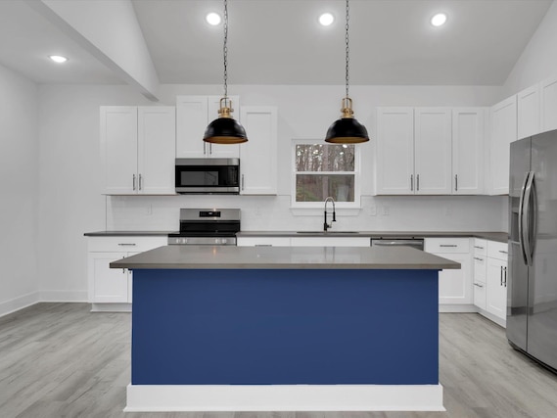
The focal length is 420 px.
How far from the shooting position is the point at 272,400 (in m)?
2.55

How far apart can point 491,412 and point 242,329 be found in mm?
1543

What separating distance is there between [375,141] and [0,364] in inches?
166

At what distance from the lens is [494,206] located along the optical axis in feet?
17.4

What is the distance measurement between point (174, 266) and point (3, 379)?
176cm

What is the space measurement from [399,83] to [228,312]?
398cm

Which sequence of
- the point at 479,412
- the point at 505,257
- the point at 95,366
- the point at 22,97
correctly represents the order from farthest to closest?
the point at 22,97, the point at 505,257, the point at 95,366, the point at 479,412

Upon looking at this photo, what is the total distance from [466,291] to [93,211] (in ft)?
15.2

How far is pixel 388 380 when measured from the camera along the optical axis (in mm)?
2549

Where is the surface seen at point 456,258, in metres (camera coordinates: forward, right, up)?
(4.69, 2.00, -0.56)

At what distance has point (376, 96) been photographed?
5.35 meters

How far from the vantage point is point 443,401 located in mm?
2595

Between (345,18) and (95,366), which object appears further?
(345,18)

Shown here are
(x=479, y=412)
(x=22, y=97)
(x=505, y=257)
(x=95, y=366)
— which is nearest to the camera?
(x=479, y=412)

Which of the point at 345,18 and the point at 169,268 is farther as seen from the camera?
the point at 345,18

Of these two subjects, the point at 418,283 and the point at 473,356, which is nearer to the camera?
the point at 418,283

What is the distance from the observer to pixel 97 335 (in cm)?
402

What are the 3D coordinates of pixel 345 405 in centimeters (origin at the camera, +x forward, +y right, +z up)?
(253, 40, -119)

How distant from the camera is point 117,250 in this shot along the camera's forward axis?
480 centimetres

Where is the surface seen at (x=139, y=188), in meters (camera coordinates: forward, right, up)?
(5.03, -1.64, 0.24)

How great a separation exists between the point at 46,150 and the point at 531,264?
219 inches

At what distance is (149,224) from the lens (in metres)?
5.43

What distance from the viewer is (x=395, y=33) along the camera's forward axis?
4723 mm
